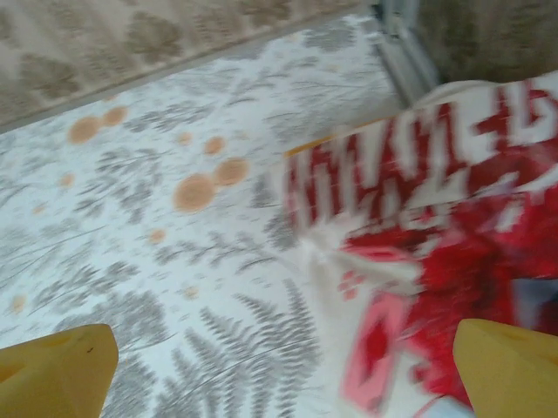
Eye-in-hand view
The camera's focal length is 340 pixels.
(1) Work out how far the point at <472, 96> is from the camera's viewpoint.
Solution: Around 17.6 cm.
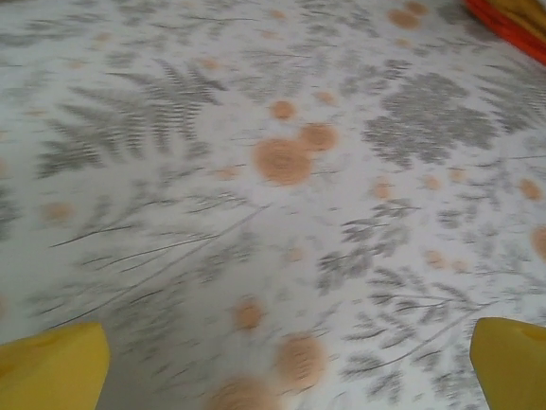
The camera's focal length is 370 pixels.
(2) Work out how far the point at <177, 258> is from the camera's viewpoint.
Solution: Around 22.3 cm.
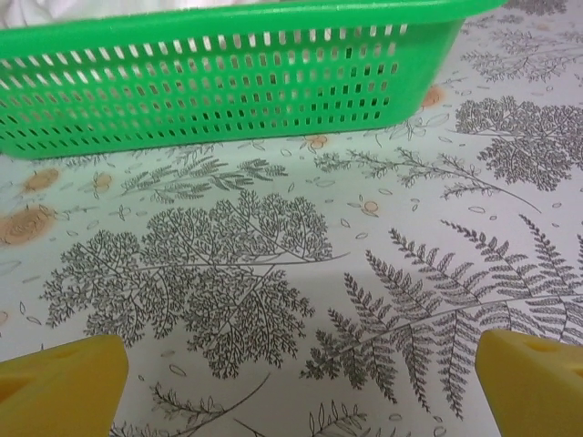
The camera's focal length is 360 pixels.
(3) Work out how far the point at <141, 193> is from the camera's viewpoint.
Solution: Around 22.5 cm.
